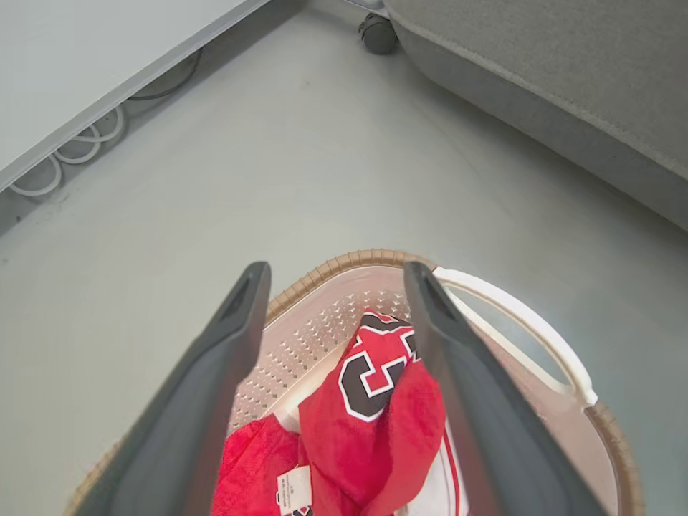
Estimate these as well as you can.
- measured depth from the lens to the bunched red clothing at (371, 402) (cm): 23.5
